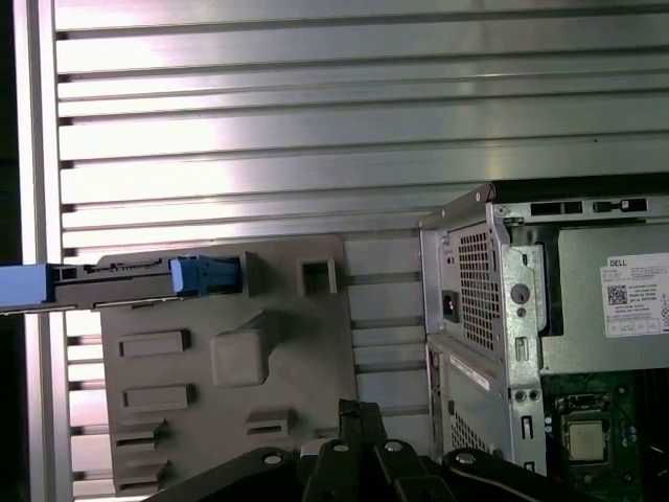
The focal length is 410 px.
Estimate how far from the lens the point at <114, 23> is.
14.8 inches
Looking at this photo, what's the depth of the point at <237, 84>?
14.8 inches
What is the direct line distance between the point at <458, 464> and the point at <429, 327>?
10.3 inches
